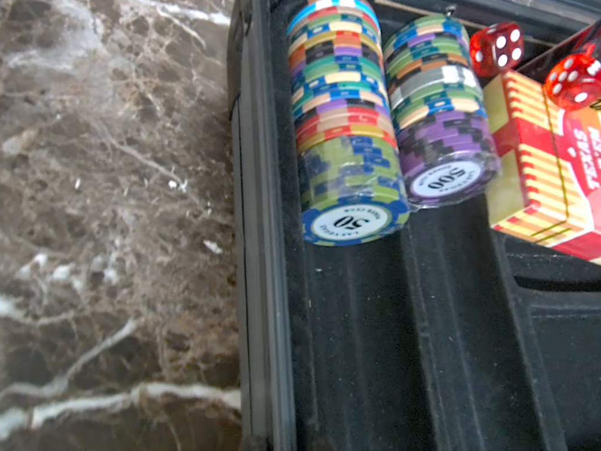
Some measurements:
So how far is the spot at pixel (x=43, y=259) from the spot at pixel (x=348, y=395), in inches? Roughly 4.4 inches.
Has the spot at pixel (x=453, y=409) got more than 7.9 inches of space between it and the camera? Answer yes or no. No.
Which of these two is further from the camera: the spot at pixel (x=560, y=311), the spot at pixel (x=336, y=29)? The spot at pixel (x=560, y=311).
How far is it from the spot at pixel (x=517, y=312) over to the spot at pixel (x=568, y=69), in inches? Roughly 3.9 inches.
How much more distant from the viewpoint is the spot at pixel (x=568, y=69) than the spot at pixel (x=43, y=259), in inches? Roughly 1.8 inches.
